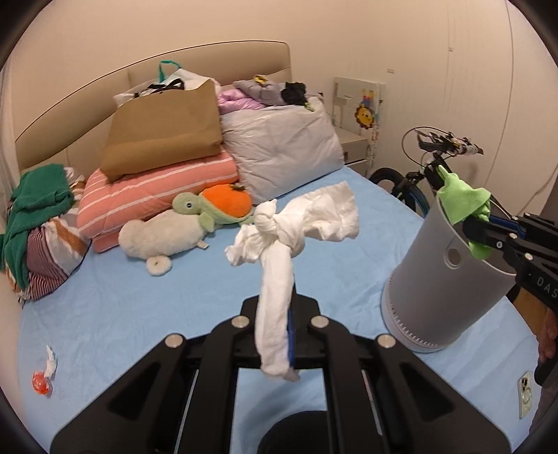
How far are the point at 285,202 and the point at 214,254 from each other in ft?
0.992

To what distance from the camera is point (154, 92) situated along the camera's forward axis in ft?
1.970

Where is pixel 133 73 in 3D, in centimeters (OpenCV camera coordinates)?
(-69.7, -72.9, 63.3)

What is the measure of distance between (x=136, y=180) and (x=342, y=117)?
1434mm

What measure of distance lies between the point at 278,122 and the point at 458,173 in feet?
3.440

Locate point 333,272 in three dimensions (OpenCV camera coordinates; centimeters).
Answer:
(13.4, 11.2, 52.0)

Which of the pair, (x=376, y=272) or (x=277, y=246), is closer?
(x=277, y=246)

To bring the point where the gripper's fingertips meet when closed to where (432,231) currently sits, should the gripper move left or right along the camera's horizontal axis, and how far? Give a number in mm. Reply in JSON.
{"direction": "right", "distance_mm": 233}

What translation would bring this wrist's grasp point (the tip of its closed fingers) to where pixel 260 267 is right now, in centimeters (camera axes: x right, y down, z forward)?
(-5.1, 6.7, 40.8)

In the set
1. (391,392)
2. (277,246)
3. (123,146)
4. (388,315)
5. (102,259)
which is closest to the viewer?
(391,392)

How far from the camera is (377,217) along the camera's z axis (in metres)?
0.672

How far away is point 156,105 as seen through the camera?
0.578m

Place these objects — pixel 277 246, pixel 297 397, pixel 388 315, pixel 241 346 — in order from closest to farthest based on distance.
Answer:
pixel 241 346 → pixel 277 246 → pixel 297 397 → pixel 388 315

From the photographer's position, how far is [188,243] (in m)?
0.564

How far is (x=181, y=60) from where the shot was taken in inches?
27.68

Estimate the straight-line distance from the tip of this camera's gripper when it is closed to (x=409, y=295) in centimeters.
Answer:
32.3

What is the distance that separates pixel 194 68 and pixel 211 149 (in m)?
0.558

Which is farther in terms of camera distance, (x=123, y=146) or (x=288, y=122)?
(x=288, y=122)

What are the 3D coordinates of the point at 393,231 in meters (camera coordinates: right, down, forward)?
(0.362, 0.011, 0.618)

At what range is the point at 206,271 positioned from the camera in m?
0.530

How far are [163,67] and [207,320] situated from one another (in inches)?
39.40

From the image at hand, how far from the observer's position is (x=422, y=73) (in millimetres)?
785

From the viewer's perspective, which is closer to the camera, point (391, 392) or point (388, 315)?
point (391, 392)

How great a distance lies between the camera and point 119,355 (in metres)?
0.334

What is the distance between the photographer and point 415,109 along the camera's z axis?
96.7 cm

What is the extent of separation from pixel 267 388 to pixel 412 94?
1504mm

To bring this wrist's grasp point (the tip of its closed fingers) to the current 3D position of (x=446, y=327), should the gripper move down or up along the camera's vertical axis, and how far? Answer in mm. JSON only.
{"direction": "down", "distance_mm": 140}
